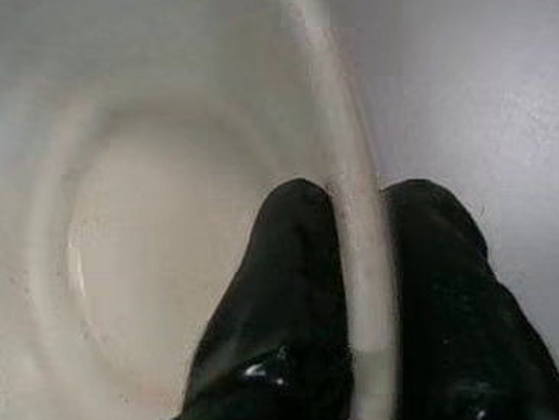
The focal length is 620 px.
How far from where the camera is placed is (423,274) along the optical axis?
6.7cm

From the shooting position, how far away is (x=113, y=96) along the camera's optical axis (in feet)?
0.467

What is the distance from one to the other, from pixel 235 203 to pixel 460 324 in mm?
68

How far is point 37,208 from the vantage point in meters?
0.154

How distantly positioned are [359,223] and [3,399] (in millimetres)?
123

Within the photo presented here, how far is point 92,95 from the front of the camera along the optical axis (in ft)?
0.475

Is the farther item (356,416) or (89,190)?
(89,190)

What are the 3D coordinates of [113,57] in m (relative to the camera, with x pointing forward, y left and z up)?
(0.136, 0.037, 0.034)

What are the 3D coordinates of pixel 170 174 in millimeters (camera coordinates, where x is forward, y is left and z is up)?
(134, 23, 8)

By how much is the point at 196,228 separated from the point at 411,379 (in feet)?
0.243

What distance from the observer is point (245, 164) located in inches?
4.77

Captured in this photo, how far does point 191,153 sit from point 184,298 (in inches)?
1.23

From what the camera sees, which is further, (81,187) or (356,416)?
(81,187)

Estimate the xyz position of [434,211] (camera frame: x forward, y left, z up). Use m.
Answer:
(0.070, -0.018, 0.000)

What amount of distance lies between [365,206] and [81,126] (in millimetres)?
102

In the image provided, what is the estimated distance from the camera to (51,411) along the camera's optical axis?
15.1cm

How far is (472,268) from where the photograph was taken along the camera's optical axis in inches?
2.65

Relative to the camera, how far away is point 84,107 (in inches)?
5.77

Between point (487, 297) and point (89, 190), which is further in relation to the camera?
point (89, 190)

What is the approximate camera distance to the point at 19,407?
0.502 feet
